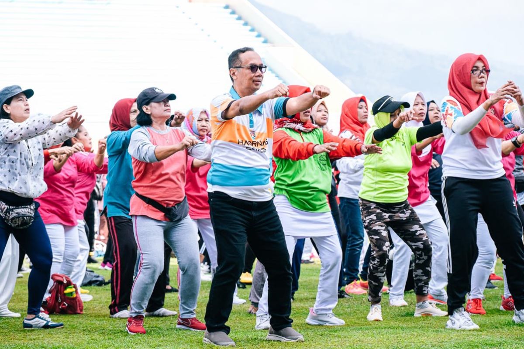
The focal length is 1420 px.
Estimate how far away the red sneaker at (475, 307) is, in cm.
1401.6
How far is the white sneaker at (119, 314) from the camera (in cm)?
1437.9
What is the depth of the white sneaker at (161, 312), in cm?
1469.7
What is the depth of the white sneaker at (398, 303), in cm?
1558.0
